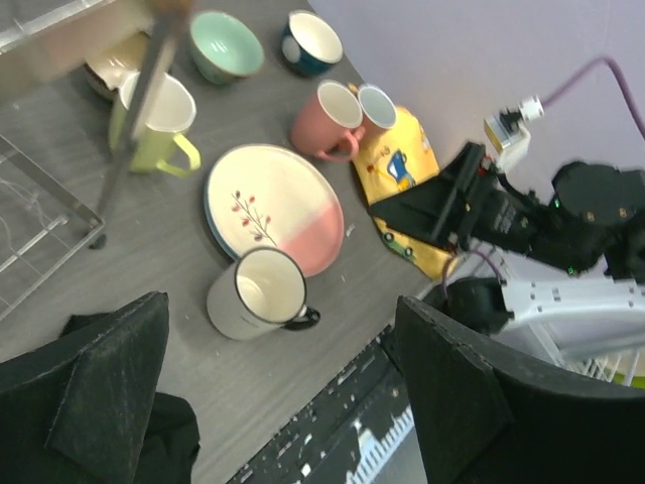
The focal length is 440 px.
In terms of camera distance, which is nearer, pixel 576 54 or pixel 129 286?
pixel 129 286

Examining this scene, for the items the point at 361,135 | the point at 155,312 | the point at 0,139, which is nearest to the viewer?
the point at 155,312

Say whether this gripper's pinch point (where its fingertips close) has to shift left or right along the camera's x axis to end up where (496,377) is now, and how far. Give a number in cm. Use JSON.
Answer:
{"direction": "right", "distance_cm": 4.5}

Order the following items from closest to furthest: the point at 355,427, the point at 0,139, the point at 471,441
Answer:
the point at 471,441
the point at 0,139
the point at 355,427

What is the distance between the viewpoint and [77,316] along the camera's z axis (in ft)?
1.400

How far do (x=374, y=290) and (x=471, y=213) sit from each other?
0.284m

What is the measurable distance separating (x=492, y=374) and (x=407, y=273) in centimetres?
68.2

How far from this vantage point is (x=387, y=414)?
23.98 inches

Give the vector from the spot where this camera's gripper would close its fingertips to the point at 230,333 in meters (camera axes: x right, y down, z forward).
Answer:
(-0.094, 0.088, 0.355)

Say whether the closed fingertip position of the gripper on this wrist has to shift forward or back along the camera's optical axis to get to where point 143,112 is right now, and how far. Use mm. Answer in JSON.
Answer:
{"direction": "forward", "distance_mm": 153}

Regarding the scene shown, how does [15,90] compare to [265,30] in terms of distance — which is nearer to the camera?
[15,90]

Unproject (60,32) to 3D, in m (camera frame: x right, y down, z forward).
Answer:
(-0.092, -0.074, 0.146)

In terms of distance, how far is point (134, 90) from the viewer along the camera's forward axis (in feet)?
0.936

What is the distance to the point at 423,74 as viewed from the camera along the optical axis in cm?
85.7

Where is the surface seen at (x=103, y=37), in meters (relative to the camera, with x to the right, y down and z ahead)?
(-0.090, -0.084, 0.171)

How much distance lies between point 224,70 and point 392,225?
0.347 m

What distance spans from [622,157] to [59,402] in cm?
84.9

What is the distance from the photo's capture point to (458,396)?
0.095m

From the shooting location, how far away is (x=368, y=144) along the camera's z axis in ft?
2.431

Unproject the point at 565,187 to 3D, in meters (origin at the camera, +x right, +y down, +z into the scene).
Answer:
(0.208, -0.047, 0.389)

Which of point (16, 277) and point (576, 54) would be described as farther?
point (576, 54)

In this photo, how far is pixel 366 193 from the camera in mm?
741

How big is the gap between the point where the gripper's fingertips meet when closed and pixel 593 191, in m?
0.336

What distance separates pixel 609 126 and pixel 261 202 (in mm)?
562

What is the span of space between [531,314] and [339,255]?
0.894 ft

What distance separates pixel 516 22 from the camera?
0.733 metres

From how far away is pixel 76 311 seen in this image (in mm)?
435
